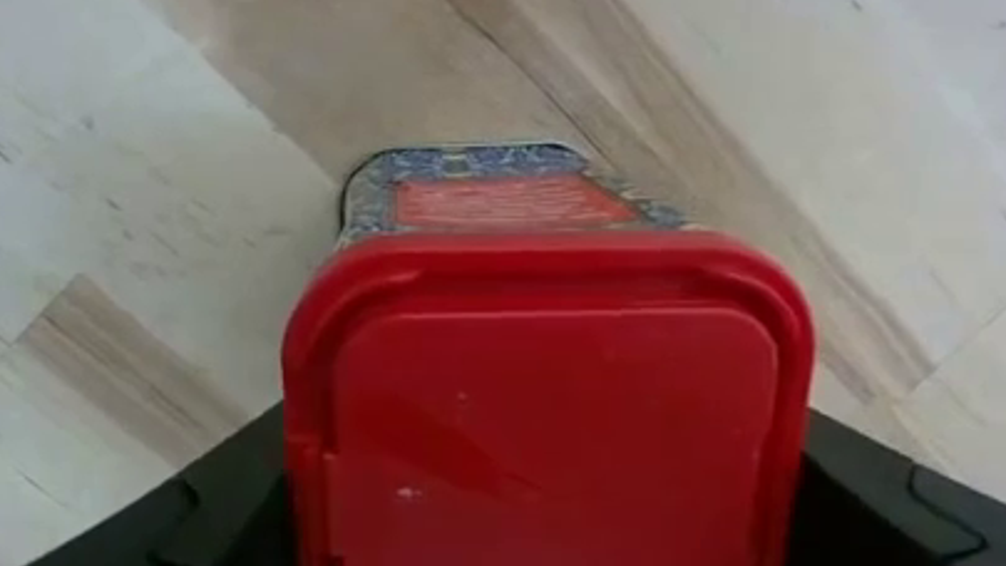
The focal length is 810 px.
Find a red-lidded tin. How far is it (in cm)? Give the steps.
Location: (552, 346)
Edge pixels: (289, 435), (801, 435)
Apparent span = 801 - 289 = 512 px
Physical span ≈ 4.6 cm
Distance from the camera = focal length × physical span / apparent span = 810 × 4.6 / 512 = 7.3 cm
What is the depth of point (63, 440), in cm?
15.2
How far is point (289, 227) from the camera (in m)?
0.14
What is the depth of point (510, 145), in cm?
14.3
